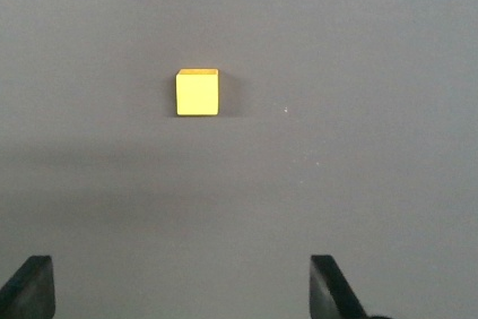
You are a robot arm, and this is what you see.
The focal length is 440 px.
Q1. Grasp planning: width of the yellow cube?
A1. Edge to edge, the yellow cube spans 49 millimetres.

